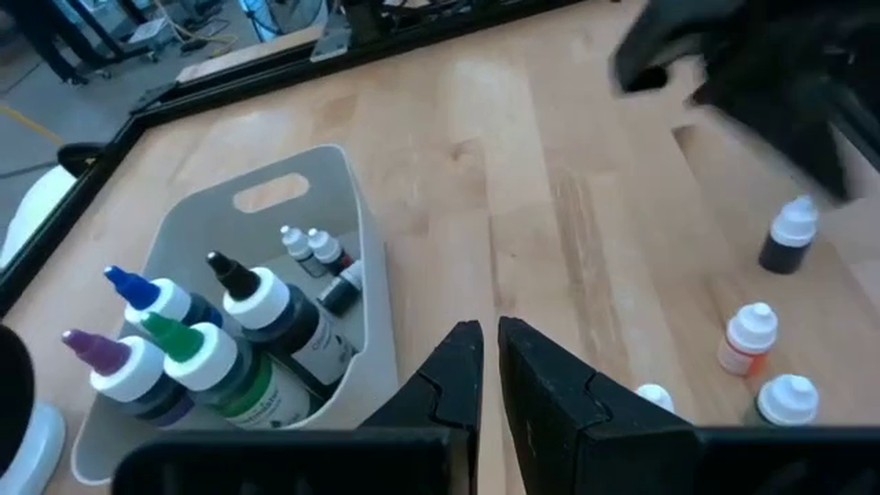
**How far in front of the end effector tip, along its axis, is the small bottle at <792, 231>?**
0.115 meters

**gripper has to go left to reach the small bottle at <792, 231>?**
No

